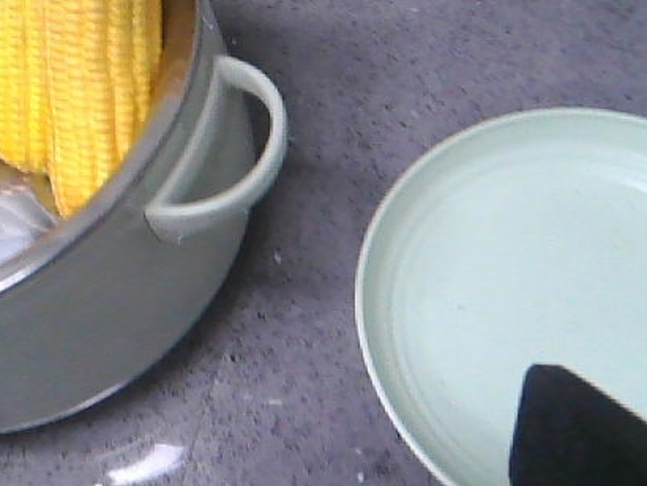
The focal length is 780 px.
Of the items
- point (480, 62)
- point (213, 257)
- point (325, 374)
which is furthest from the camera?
point (480, 62)

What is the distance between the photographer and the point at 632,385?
0.35 metres

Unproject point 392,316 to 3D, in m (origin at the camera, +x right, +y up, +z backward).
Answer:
(0.031, -0.033, -0.364)

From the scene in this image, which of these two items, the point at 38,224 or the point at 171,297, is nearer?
the point at 171,297

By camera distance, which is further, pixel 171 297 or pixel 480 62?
pixel 480 62

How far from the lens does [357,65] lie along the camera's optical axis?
0.45m

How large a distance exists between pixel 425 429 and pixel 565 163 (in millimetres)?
149

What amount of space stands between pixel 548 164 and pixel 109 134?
0.699 feet

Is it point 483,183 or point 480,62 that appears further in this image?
point 480,62

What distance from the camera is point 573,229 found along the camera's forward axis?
38.1cm

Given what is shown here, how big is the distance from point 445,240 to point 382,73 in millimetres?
116

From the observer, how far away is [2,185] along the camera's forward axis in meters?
0.38

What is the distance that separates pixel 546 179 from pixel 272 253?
0.453 feet

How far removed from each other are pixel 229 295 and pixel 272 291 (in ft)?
0.07

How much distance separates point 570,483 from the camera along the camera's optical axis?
0.333ft

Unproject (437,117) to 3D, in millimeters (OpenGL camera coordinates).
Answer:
(61, 68, -429)

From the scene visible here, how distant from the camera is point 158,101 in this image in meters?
0.28

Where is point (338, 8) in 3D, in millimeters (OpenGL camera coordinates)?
(9, 140, -470)

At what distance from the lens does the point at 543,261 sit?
1.234ft

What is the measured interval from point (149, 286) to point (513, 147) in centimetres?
19.4

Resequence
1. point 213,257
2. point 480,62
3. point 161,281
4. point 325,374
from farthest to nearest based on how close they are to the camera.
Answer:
point 480,62 → point 325,374 → point 213,257 → point 161,281

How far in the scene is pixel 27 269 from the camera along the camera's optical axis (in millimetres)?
253

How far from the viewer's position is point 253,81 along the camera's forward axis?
11.52 inches
